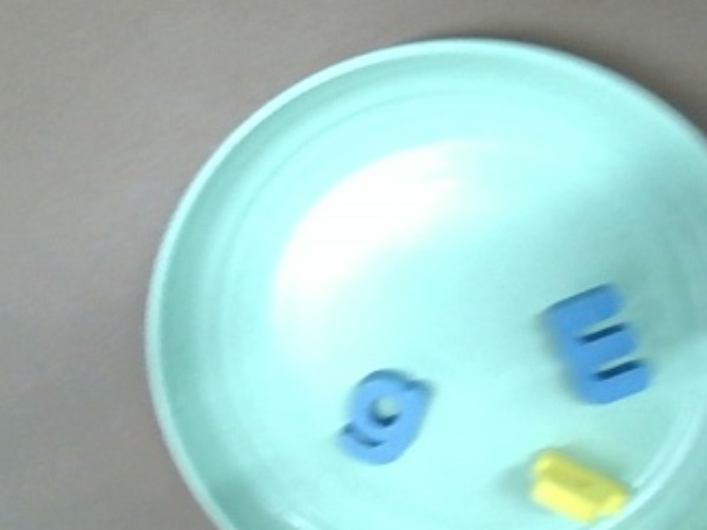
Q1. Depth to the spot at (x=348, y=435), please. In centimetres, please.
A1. The spot at (x=348, y=435) appears at a camera distance of 29.4 centimetres.

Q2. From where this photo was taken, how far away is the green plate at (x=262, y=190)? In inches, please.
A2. From the lens, the green plate at (x=262, y=190) is about 10.9 inches away.

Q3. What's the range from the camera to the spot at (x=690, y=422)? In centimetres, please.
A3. Seen from the camera, the spot at (x=690, y=422) lies at a depth of 26.6 centimetres.

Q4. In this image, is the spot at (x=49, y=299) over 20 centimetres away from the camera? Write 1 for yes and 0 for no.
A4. 1

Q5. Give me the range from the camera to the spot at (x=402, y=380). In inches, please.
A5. The range from the camera to the spot at (x=402, y=380) is 11.3 inches.

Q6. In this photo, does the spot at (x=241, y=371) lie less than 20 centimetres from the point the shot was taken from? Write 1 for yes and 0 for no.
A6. 0

